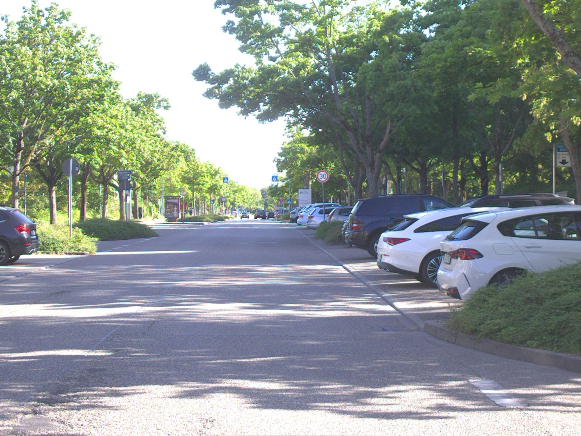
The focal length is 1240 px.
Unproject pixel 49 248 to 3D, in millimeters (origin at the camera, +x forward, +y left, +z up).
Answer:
(32809, 6352, -805)

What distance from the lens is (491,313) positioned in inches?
554

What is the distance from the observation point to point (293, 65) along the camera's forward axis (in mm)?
47599

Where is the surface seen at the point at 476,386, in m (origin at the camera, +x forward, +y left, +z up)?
(10.90, -1.63, -1.46)

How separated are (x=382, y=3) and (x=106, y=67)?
14.7 m

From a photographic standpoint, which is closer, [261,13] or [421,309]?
[421,309]

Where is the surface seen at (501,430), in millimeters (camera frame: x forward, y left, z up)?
(8699, -1474, -1475)

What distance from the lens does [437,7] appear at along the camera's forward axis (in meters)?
53.8

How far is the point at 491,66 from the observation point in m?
35.3

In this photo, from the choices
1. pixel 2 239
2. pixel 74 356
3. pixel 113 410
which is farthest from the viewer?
pixel 2 239

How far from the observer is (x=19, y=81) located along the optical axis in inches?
2326

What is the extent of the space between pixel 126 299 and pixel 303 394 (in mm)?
10811

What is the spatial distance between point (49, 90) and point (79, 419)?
55.1 meters

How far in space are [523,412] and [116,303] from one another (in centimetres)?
1146

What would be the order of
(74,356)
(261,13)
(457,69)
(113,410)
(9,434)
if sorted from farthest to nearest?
(261,13) > (457,69) > (74,356) > (113,410) > (9,434)

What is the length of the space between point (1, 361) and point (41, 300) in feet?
28.6

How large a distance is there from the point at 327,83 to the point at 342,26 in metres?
8.18

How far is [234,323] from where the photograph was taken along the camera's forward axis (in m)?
16.6

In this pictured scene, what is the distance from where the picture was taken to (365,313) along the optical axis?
60.3 feet

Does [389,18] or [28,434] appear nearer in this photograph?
[28,434]

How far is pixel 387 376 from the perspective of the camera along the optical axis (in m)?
11.5

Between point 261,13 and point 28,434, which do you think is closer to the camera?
point 28,434

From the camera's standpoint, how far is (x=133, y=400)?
9.88 metres
